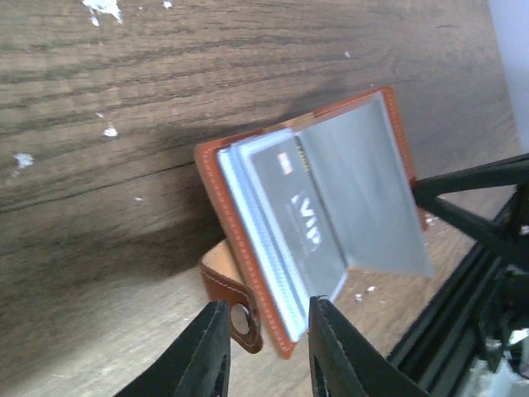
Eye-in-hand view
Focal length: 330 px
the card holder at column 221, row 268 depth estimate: 13 cm
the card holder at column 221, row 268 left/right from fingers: left by 2 cm
